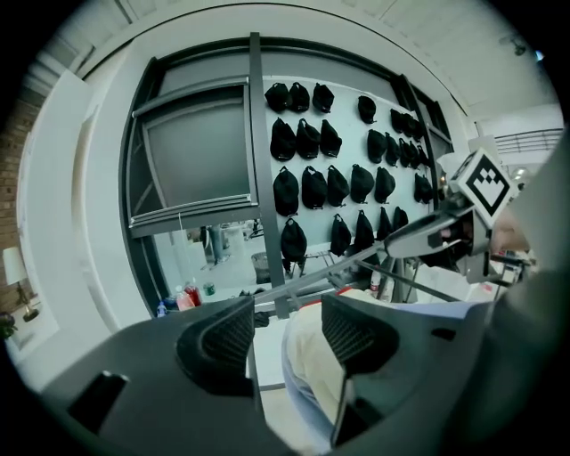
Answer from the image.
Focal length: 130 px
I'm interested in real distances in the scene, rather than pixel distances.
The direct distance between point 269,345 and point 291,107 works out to one hundred forty-one centimetres.
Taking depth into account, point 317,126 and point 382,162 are fifty-seven centimetres apart.
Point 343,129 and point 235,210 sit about ninety centimetres from each other.
